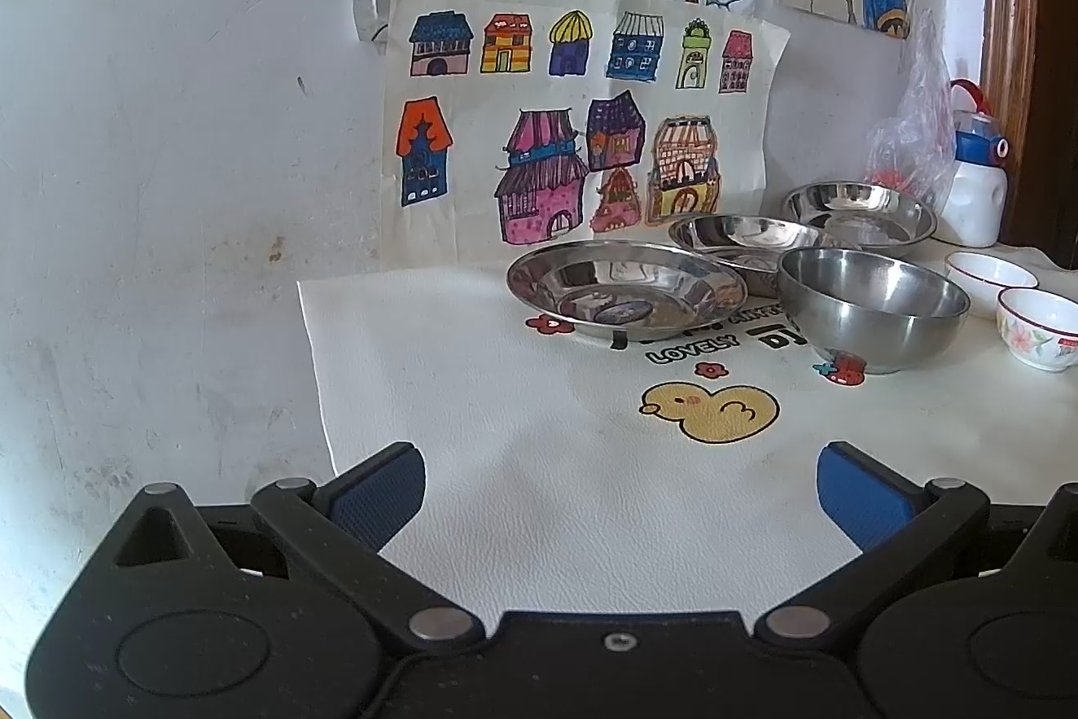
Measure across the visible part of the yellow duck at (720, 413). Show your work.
Actual size ≈ 7.1 cm
Endpoints: (640, 409), (776, 417)
Apparent size = sqrt((776 - 640)^2 + (417 - 409)^2) = 136 px
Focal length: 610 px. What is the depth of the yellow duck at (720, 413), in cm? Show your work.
Depth = focal length * actual size / apparent size = 610 * 7.1 / 136 = 31.8 cm
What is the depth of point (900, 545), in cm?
7.2
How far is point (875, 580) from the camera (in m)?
0.065
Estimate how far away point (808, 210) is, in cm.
65.7
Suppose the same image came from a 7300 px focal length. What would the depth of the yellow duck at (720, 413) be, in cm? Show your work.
Depth = focal length * actual size / apparent size = 7300 * 7.1 / 136 = 381.1 cm
